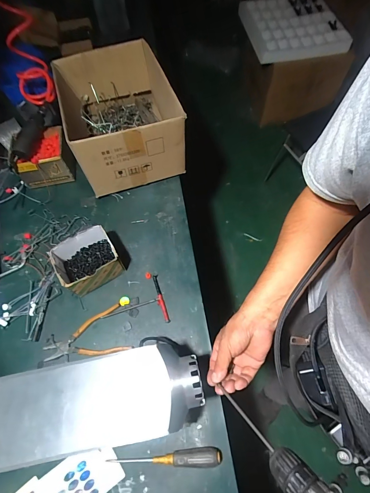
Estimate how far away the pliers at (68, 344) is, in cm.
63.6
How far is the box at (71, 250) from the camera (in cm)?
67.4
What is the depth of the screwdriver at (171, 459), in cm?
53.3
